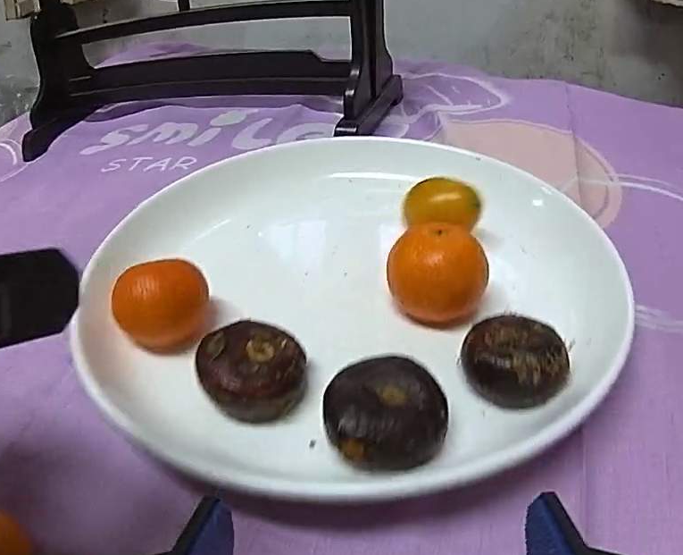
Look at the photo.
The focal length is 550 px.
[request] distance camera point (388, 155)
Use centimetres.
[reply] 33.9 centimetres.
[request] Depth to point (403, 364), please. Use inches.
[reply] 7.6 inches.
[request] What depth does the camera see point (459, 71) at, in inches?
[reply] 20.7 inches.
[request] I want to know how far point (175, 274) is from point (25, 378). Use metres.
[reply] 0.100 metres.
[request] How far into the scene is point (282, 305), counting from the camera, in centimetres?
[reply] 26.3 centimetres.
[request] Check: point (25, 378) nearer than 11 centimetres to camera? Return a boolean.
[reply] False
